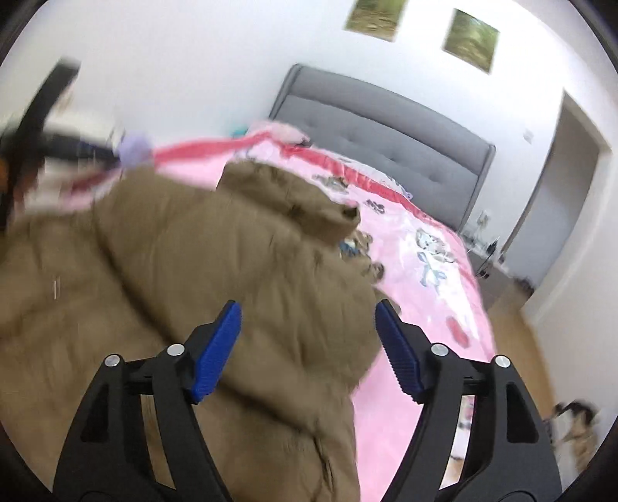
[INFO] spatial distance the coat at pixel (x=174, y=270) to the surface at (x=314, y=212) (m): 0.21
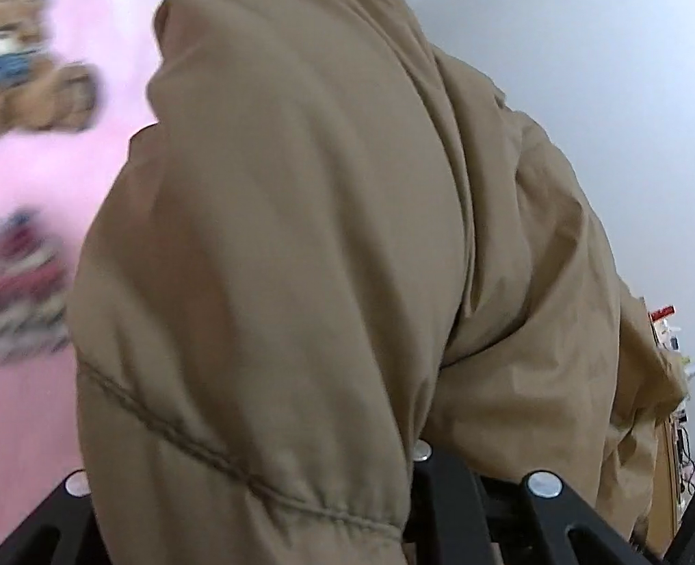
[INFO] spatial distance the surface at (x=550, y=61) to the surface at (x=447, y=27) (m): 0.64
